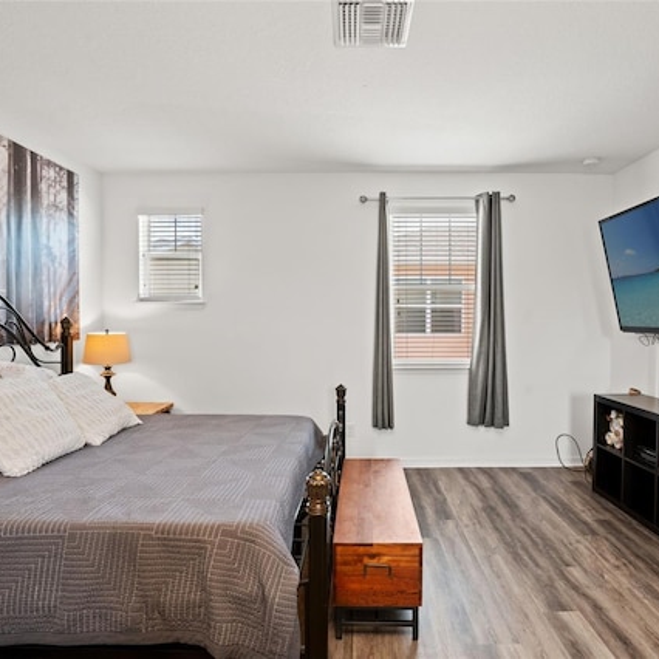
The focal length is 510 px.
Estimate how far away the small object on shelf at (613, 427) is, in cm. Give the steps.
Opposite edges: (614, 409), (613, 448)
Actual size ≈ 27.7 cm
Size in the image = √((614 − 613)² + (448 − 409)²) = 39 px
Depth = focal length × actual size / size in the image = 510 × 27.7 / 39 = 362.2 cm
